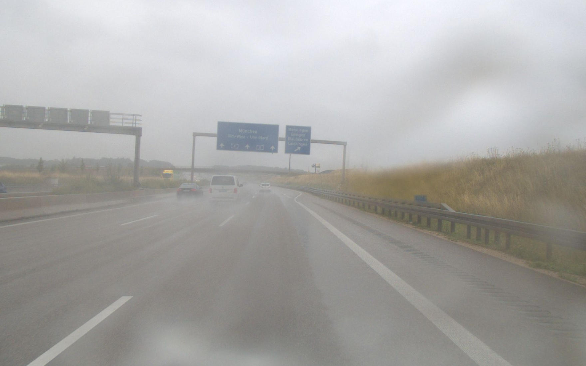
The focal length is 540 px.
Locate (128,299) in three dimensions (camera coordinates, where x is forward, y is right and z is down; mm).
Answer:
(6989, -2142, 1439)

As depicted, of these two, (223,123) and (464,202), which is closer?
(464,202)

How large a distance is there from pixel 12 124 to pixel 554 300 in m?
45.8

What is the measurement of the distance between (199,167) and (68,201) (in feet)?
172

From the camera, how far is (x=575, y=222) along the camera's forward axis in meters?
15.7

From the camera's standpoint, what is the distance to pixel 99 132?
4434 centimetres

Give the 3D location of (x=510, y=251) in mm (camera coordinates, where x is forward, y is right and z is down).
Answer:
(12673, 5125, 1544)

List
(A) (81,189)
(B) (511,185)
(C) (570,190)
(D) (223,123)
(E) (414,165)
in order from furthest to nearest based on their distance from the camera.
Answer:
(D) (223,123) → (A) (81,189) → (E) (414,165) → (B) (511,185) → (C) (570,190)

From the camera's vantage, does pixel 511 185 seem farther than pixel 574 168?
Yes

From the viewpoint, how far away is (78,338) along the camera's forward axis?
17.3 ft

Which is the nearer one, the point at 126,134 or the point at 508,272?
the point at 508,272

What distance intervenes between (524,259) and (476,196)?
14928mm

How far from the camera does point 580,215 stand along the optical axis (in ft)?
51.0

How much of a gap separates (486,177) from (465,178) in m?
3.39

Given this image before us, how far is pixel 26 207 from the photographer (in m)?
22.0

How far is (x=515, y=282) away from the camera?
8.60m

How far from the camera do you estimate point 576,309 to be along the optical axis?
6.79 meters

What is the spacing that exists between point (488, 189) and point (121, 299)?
2173cm

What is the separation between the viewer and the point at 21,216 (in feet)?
70.6

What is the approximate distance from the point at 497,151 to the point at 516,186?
10.8 m

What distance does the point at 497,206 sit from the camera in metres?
21.8

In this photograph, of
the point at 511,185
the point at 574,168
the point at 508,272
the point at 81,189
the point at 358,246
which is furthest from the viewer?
the point at 81,189

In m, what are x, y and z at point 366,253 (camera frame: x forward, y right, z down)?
(11.91, 1.63, 1.49)
